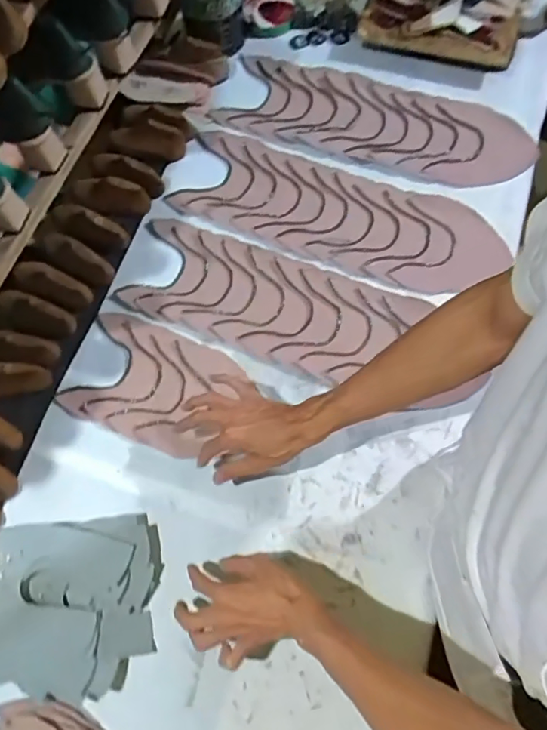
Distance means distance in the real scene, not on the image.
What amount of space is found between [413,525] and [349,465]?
11.0 centimetres

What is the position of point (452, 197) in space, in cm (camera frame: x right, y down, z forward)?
(28.4, -26.7, 88.3)

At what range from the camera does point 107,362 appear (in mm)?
790

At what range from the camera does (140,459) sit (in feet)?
2.433

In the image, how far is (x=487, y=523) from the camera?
1.457ft

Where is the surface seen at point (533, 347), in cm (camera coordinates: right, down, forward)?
(18.8, -1.2, 40.2)

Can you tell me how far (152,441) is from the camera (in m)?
0.751

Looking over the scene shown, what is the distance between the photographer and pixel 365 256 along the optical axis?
0.842m

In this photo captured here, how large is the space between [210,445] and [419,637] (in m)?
0.337

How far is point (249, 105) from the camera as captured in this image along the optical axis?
3.119 feet

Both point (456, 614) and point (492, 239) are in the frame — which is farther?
point (492, 239)

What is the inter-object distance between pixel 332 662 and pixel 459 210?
68.4cm

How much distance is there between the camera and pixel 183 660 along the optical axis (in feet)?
2.144

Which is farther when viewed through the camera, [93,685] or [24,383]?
[24,383]

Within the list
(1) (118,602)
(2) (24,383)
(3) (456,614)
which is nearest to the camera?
(3) (456,614)

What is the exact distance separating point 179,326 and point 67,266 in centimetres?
20.0

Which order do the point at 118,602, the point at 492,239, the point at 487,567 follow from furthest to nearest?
the point at 492,239 → the point at 118,602 → the point at 487,567

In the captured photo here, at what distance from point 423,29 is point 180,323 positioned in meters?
0.655

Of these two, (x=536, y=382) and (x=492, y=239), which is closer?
(x=536, y=382)

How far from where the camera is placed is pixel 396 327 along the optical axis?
0.783 metres

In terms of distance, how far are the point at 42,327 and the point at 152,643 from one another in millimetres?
464

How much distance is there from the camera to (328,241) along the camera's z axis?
0.851 metres

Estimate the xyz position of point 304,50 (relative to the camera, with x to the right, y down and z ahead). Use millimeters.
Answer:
(55, -569, 994)
